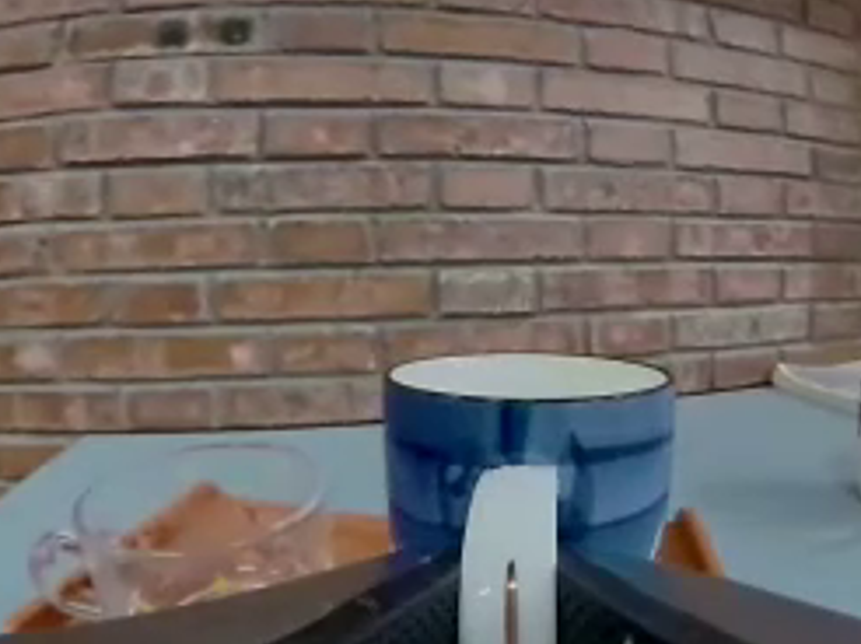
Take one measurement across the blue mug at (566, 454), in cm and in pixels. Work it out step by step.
True span: about 6.9 cm
Edges: (387, 457), (674, 453)
Span in the image = sqrt((674 - 387)^2 + (457 - 453)^2) = 287 px
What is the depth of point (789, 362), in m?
0.70
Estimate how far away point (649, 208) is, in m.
0.63
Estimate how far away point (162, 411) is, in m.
0.51
